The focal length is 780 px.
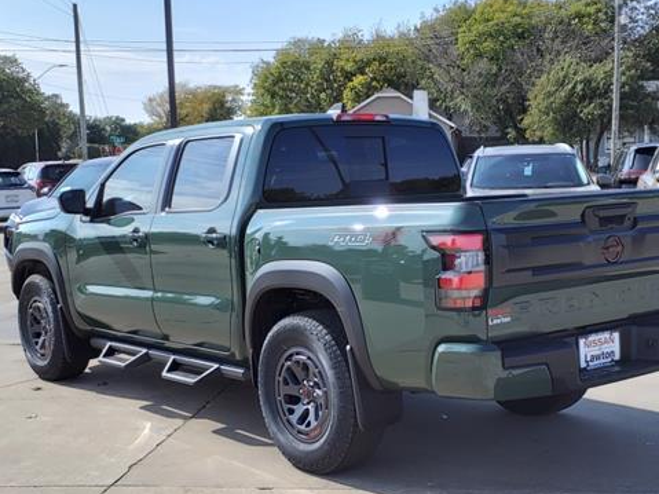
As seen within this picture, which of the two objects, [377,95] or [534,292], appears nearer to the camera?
[534,292]

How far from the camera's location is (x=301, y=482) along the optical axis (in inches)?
168

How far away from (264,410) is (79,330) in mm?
2360

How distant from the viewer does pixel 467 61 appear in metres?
50.7

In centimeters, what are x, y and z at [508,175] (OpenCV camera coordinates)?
(254, -102, 1107)

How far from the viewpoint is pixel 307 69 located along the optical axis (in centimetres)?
5988

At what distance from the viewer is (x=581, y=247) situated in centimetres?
371

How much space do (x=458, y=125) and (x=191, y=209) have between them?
49.2 m

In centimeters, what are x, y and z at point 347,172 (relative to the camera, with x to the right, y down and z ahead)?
(12, -48, 501)

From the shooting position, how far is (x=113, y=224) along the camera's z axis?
5.65 meters

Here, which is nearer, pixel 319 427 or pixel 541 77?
pixel 319 427

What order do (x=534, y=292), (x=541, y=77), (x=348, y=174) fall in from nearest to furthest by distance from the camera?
1. (x=534, y=292)
2. (x=348, y=174)
3. (x=541, y=77)

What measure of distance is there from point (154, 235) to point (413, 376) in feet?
7.42

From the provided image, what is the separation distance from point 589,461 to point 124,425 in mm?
3054

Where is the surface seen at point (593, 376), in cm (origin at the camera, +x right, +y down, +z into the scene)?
(128, 63, 376)

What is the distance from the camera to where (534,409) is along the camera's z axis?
5208 millimetres

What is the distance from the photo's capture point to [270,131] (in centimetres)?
468

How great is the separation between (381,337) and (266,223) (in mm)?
1040

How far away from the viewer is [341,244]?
3.92m

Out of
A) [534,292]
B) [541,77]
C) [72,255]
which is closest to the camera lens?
[534,292]

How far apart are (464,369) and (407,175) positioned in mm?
2115

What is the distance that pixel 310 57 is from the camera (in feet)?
198

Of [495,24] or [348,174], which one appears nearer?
[348,174]
